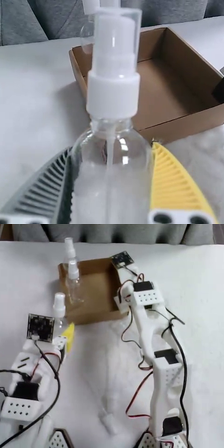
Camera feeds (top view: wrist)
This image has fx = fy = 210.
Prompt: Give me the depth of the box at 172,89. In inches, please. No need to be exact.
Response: 13

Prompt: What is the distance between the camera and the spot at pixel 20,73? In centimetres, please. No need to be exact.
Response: 36

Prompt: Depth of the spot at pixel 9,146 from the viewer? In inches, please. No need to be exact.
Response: 10

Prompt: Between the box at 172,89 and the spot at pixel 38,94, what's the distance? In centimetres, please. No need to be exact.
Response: 21

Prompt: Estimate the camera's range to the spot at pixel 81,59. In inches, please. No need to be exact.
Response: 13

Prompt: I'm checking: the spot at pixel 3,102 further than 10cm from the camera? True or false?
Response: True

